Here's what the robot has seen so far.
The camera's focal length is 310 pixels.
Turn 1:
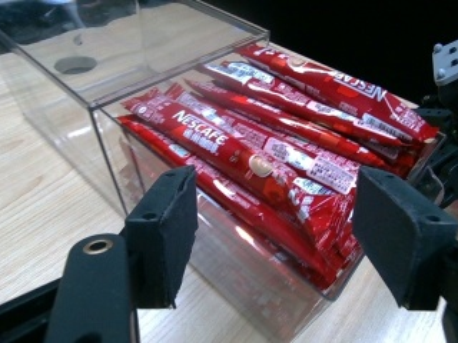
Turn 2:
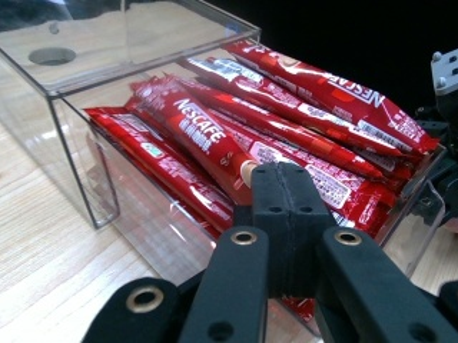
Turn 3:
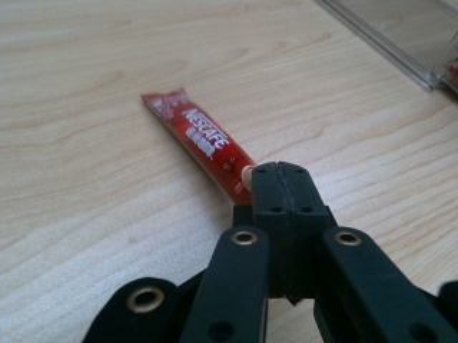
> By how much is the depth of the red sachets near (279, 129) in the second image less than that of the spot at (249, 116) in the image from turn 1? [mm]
33 mm.
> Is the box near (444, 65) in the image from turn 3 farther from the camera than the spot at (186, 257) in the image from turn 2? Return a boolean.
True
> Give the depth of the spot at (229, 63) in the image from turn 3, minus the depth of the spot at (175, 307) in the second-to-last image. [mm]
161 mm.
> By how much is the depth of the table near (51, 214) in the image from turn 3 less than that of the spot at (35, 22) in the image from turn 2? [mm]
147 mm.
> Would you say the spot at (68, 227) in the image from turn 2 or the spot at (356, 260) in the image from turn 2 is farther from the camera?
The spot at (68, 227) in the image from turn 2.
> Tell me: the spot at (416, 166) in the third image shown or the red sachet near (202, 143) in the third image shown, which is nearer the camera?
The red sachet near (202, 143) in the third image shown.
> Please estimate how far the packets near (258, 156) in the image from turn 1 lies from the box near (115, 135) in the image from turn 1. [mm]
Roughly 90 mm.
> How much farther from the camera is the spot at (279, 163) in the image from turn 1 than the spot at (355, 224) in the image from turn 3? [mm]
25 mm.
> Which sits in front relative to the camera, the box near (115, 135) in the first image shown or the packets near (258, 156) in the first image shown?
The packets.
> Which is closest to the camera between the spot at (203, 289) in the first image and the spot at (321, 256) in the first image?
The spot at (321, 256) in the first image.
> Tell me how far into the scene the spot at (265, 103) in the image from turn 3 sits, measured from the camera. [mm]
Roughly 195 mm.
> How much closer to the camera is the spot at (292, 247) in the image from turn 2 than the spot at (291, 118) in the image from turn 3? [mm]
108 mm.
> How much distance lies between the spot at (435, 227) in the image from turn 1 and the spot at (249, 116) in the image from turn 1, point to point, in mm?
Roughly 143 mm.
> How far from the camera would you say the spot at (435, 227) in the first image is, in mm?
Roughly 66 mm.
